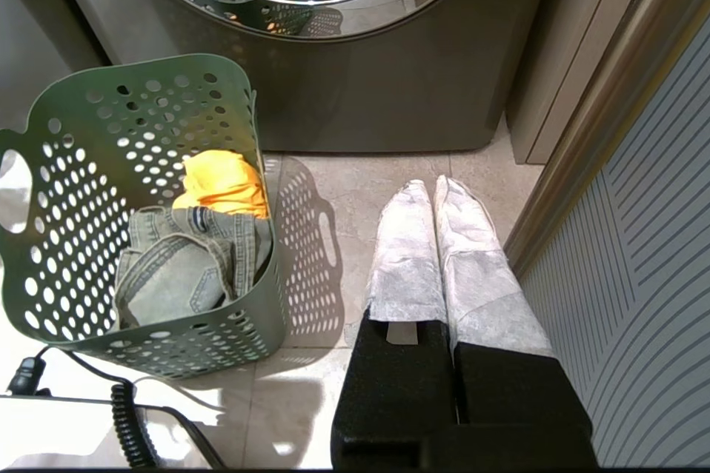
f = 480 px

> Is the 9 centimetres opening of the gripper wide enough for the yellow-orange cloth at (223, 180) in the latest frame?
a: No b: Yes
a
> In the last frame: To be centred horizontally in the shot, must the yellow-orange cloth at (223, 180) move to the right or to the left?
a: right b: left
a
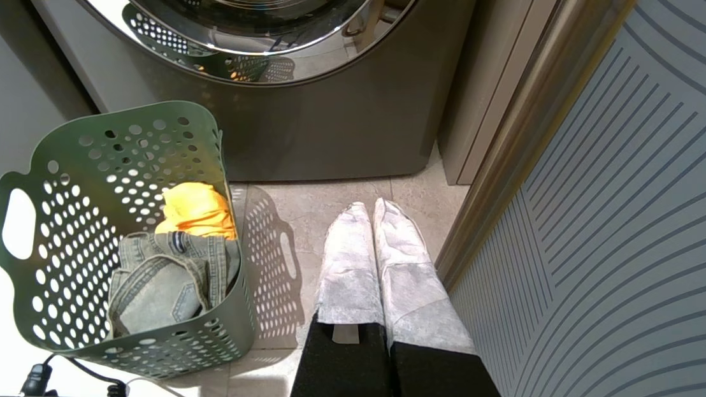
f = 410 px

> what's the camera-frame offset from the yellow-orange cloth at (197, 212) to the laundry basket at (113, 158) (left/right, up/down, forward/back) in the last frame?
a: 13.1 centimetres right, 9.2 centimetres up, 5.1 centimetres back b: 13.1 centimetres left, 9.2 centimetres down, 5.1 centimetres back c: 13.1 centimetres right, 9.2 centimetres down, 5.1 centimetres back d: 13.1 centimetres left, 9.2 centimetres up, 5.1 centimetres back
d
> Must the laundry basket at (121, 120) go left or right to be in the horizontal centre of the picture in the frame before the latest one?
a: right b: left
a
